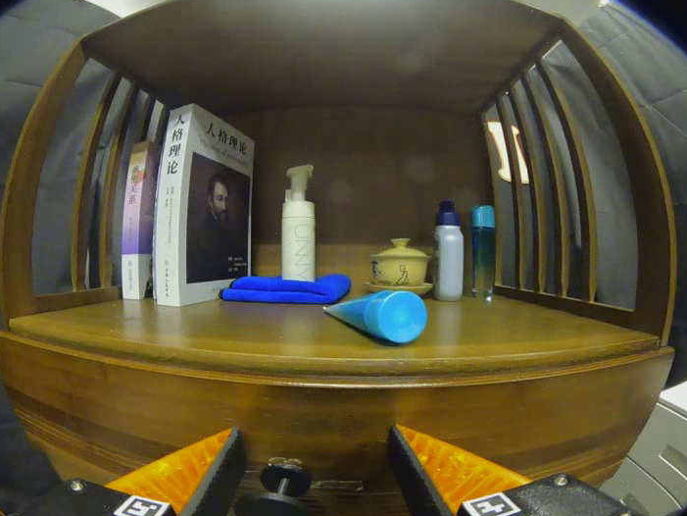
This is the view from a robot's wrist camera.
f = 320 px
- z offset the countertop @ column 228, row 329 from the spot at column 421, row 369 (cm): 6.1
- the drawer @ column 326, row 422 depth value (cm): 13.2
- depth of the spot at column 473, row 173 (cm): 51.6
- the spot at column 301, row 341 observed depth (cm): 18.5
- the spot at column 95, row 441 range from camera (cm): 12.4
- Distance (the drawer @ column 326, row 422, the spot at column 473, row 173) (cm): 52.2
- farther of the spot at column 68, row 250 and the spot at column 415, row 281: spot at column 68, row 250
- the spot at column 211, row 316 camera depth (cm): 25.7
